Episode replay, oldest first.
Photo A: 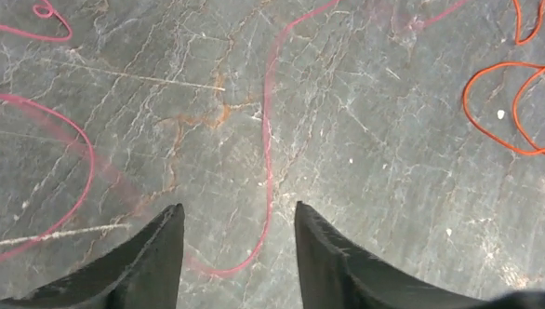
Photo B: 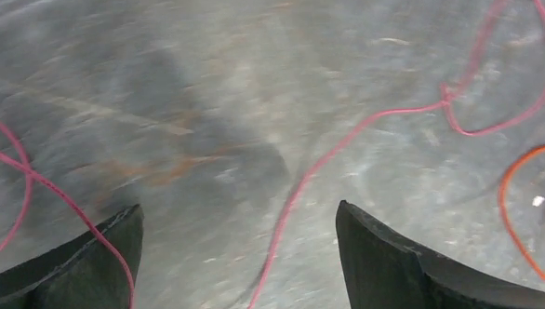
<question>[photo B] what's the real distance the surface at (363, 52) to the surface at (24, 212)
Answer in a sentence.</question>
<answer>The straight-line distance between the surface at (363, 52) and the surface at (24, 212) is 0.140 metres.</answer>
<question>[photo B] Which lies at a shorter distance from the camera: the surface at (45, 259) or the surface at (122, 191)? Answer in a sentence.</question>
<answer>Looking at the surface at (45, 259) and the surface at (122, 191), what sits nearer the lens is the surface at (45, 259).</answer>
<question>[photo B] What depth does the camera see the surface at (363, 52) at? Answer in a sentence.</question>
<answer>The z-distance from the camera to the surface at (363, 52) is 0.164 metres.</answer>
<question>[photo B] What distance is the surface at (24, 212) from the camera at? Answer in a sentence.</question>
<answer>Looking through the camera, the surface at (24, 212) is about 0.131 metres away.</answer>
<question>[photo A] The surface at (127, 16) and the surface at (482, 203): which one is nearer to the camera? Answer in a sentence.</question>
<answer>From the camera's viewpoint, the closer of the surface at (127, 16) and the surface at (482, 203) is the surface at (127, 16).</answer>
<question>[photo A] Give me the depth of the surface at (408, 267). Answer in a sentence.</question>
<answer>Relative to the camera, the surface at (408, 267) sits at a depth of 0.277 metres.</answer>
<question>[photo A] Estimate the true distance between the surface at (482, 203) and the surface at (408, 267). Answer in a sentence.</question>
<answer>The surface at (408, 267) lies at a distance from the surface at (482, 203) of about 0.079 metres.</answer>
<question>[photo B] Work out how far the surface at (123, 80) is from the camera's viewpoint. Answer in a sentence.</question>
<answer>The surface at (123, 80) appears at a camera distance of 0.130 metres.</answer>
